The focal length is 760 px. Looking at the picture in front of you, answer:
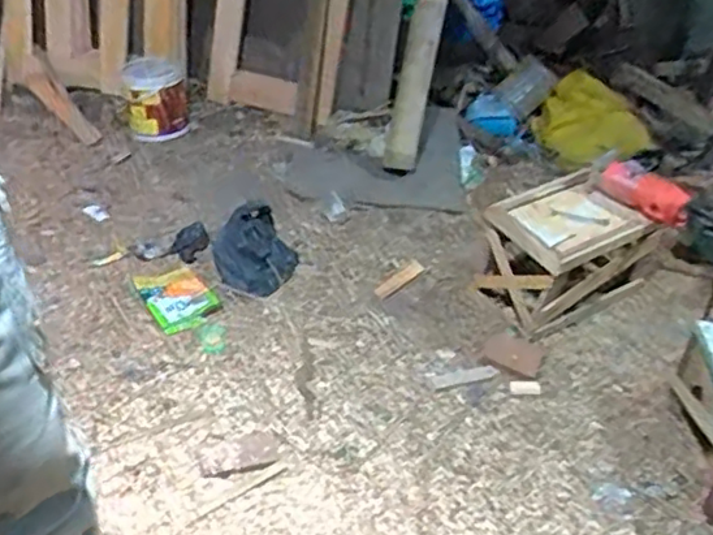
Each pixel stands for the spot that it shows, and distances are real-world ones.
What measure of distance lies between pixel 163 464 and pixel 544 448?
0.709 m

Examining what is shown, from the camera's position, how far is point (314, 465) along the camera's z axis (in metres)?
1.331

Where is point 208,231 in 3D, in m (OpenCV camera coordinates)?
(-0.369, -0.091, 1.868)

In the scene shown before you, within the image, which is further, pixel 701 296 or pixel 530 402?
pixel 701 296

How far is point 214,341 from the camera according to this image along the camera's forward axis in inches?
62.09

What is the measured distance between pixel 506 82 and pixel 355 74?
0.477 meters

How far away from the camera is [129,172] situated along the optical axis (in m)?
2.072

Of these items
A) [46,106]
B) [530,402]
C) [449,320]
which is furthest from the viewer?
[46,106]

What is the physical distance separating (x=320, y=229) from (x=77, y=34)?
1.103 metres

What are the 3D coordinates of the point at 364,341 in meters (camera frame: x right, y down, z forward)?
(0.017, 0.161, 1.655)

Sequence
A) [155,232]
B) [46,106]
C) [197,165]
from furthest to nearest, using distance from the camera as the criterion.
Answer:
[46,106]
[197,165]
[155,232]

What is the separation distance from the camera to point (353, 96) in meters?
2.468

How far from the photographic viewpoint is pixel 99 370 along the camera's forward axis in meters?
1.464

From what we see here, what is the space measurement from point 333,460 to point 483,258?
700mm

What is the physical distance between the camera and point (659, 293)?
6.199 ft

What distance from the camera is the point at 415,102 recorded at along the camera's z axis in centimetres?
219.3

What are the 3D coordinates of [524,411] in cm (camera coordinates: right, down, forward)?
(33.3, 28.7, 153.7)

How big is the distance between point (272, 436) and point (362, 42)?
1.467 m

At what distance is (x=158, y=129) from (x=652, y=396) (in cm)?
148.3

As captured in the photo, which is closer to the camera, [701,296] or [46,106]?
[701,296]

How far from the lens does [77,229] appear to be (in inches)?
73.77

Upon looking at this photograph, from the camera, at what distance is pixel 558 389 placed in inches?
64.68

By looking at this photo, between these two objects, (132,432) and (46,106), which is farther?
(46,106)
